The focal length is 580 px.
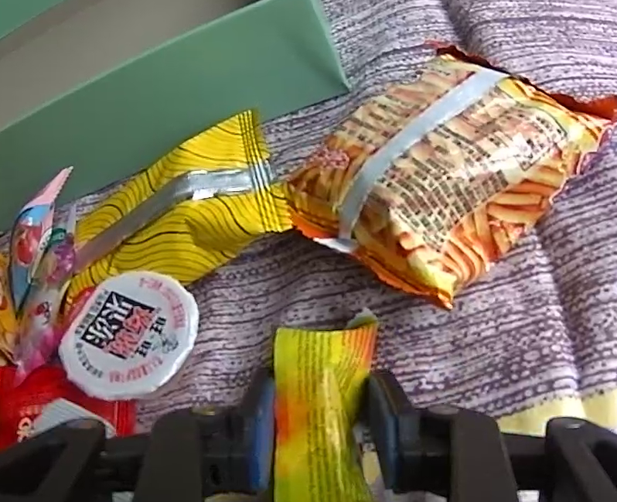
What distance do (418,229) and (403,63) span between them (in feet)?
0.361

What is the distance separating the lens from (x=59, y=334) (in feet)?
0.626

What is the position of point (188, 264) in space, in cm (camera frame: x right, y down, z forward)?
(-4.2, 0.5, 20.0)

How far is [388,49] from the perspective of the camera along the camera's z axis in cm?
24.9

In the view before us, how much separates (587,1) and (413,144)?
0.506 feet

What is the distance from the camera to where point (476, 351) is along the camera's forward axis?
6.32 inches

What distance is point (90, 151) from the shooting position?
10.02 inches

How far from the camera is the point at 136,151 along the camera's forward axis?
0.260 metres

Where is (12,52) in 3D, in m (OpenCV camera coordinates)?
(-0.258, -0.171, 0.431)

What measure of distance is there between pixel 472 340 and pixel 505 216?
0.040m

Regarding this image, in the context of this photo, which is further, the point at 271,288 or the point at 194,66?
the point at 194,66

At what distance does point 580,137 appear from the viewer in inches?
6.61

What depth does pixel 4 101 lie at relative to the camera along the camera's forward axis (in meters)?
0.380

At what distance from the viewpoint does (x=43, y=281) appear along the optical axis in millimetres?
211

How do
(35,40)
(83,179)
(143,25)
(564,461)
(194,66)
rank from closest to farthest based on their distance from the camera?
(564,461) < (194,66) < (83,179) < (143,25) < (35,40)

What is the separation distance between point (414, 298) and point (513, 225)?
0.039 m

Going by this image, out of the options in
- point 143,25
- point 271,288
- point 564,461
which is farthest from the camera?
point 143,25

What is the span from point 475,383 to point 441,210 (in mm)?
51

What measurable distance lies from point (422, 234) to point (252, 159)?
77 mm

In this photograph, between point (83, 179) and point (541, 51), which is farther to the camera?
point (83, 179)

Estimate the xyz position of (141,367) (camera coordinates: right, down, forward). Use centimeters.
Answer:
(-5.3, 3.7, 17.4)

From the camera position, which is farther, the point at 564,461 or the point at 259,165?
the point at 259,165

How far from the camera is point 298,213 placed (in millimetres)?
193
